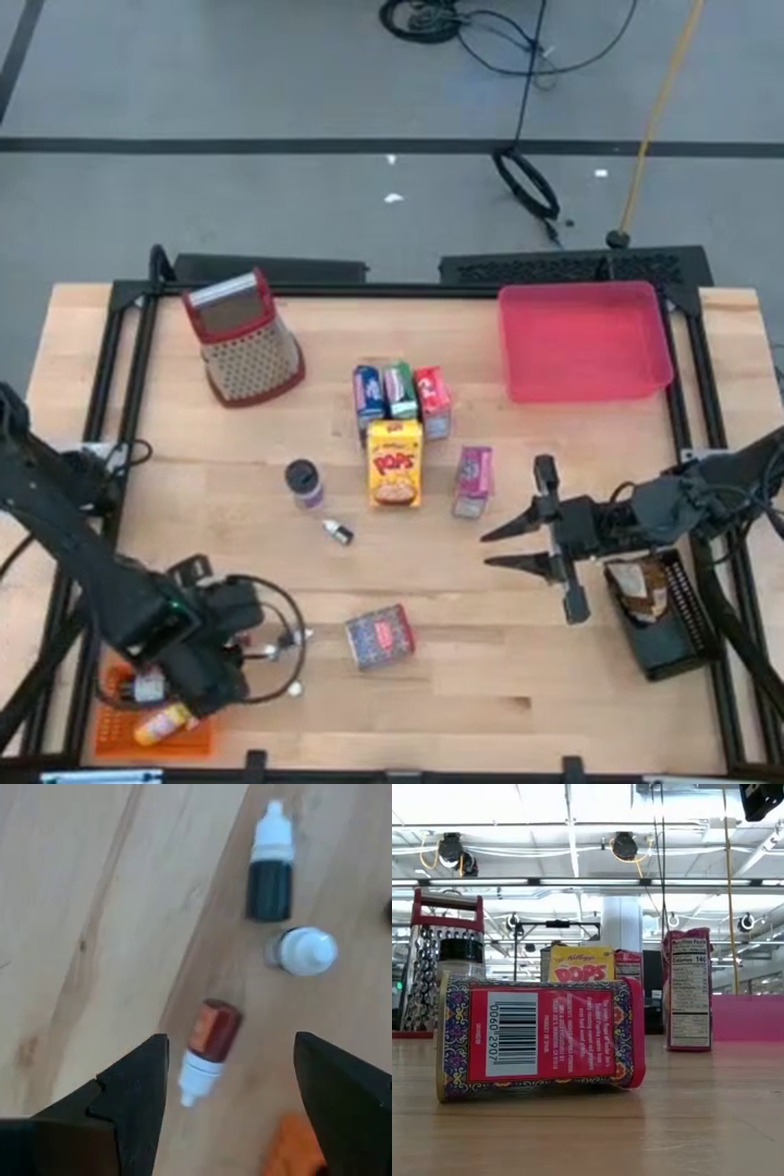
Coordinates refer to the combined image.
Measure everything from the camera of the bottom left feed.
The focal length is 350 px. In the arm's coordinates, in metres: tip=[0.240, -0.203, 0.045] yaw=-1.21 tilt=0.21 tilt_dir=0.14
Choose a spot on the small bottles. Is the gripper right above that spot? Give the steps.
Small bottles: at (270, 863)
Spot straight below the gripper: (215, 1013)
Offset right in the image ≈ 0.021 m
Offset up in the image ≈ 0.062 m
Image right, in the arm's axes = (cos(yaw), sin(yaw)) = (cos(-1.21), sin(-1.21)) = (0.353, -0.936)
Image up, in the arm's axes = (-sin(yaw), cos(yaw)) = (0.936, 0.353)
Move = offset right · image right + offset up · image up = 0.021 · (0.353, -0.936) + 0.062 · (0.936, 0.353) = (0.065, 0.002) m
New position = tip + move = (0.240, -0.203) + (0.065, 0.002) = (0.305, -0.201) m
Length of the move = √(0.065² + 0.002²) = 0.065 m
Lined up (within 0.02 m)? 0.065 ≥ 0.02, so no
